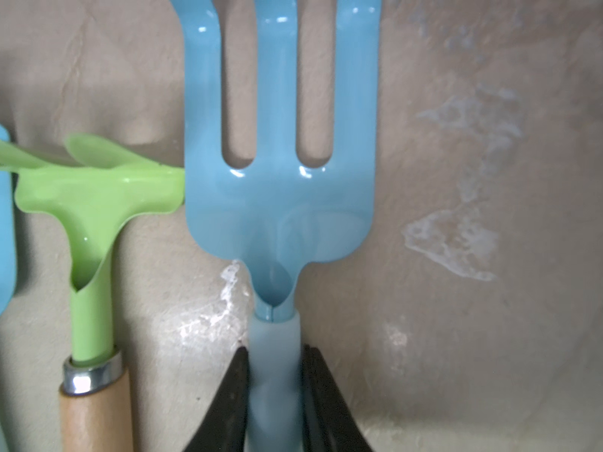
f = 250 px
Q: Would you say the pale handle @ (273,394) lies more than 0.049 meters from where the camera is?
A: yes
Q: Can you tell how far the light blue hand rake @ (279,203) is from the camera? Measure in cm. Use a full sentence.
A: In this image, the depth of the light blue hand rake @ (279,203) is roughly 8.8 centimeters.
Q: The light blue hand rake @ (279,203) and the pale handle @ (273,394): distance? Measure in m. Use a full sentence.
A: From the light blue hand rake @ (279,203) to the pale handle @ (273,394) it is 0.058 meters.
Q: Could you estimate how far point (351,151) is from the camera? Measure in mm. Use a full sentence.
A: The depth of point (351,151) is 88 millimeters.
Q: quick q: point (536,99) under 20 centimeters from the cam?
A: yes
